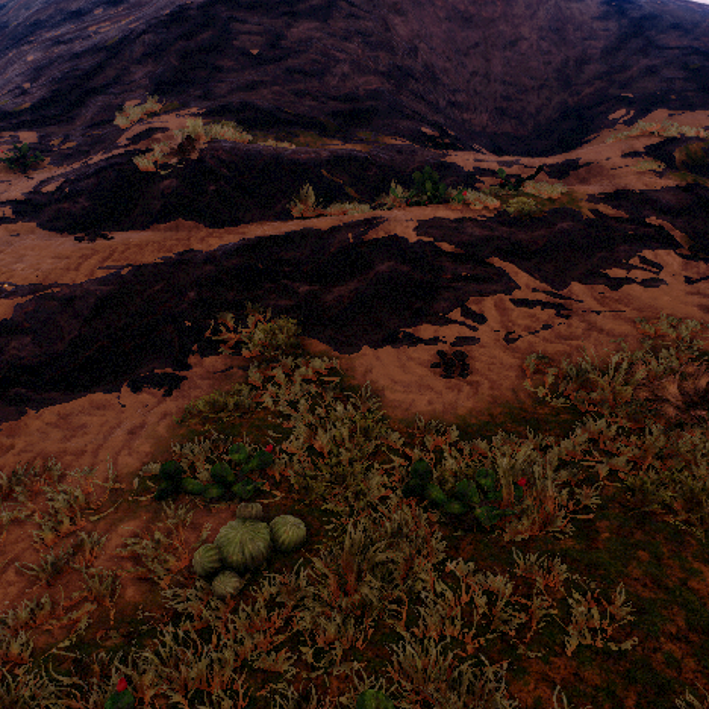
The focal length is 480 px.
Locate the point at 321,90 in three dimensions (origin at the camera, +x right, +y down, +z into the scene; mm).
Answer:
(-726, -6127, 11731)

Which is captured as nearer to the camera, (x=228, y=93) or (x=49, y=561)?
(x=49, y=561)

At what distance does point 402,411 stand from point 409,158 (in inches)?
278

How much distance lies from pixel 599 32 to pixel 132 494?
18661mm

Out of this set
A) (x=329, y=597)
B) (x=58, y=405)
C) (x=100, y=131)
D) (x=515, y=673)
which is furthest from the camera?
(x=100, y=131)

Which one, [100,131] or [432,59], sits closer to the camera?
[100,131]

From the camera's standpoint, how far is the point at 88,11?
18669mm

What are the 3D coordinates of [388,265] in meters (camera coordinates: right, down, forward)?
(0.45, -1.10, 6.22)

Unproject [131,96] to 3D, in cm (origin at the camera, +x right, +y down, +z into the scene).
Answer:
(-517, -597, 1188)

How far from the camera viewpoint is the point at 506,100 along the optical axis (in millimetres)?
14475

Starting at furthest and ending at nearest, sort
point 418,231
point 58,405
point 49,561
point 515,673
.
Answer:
point 418,231, point 58,405, point 49,561, point 515,673

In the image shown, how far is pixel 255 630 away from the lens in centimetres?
242

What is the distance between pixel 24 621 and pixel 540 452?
352 cm

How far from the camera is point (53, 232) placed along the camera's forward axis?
806 centimetres

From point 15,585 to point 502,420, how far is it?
12.2 feet

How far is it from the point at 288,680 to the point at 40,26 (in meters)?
24.2

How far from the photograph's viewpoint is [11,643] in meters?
2.52

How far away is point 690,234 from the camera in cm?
726

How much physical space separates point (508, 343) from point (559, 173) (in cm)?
604

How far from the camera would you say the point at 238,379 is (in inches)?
200

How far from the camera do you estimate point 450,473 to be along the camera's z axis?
140 inches

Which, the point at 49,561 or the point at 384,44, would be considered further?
the point at 384,44

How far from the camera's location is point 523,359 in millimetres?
5092
